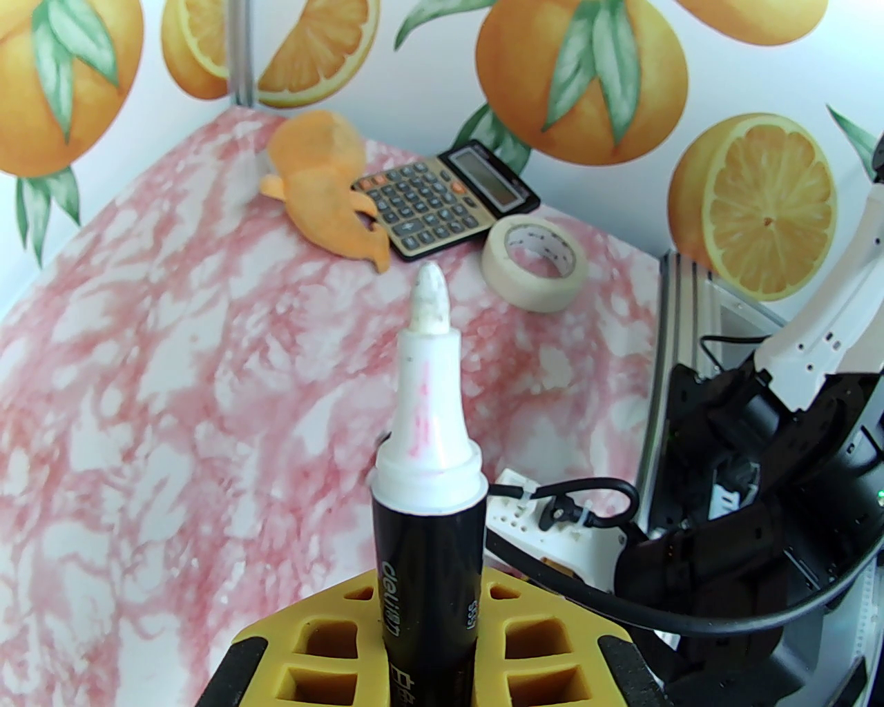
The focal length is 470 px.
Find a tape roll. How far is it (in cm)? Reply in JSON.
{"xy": [526, 291], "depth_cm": 46.3}
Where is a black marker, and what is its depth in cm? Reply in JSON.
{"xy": [428, 480], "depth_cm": 5.3}
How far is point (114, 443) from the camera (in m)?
0.33
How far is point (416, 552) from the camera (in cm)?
5.4
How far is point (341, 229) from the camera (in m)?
0.45
